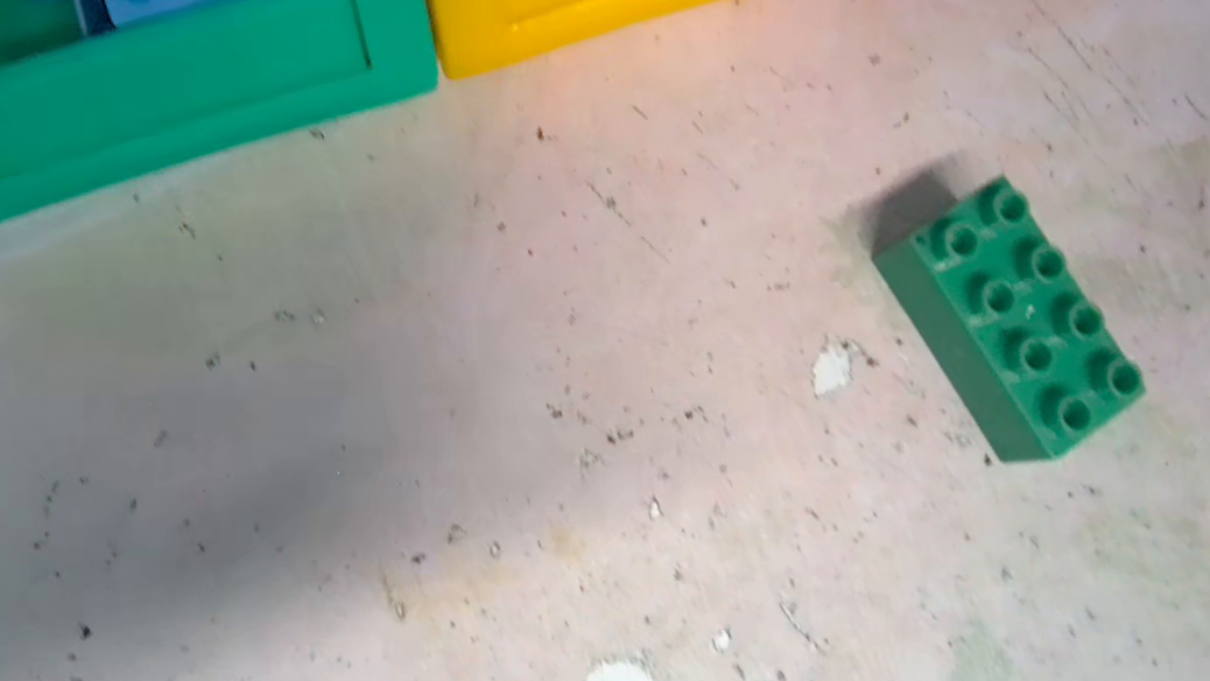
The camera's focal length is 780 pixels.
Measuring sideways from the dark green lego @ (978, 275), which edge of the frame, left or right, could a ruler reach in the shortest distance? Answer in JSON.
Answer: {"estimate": "right"}
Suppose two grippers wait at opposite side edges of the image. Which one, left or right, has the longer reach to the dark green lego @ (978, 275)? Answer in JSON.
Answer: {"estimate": "left"}
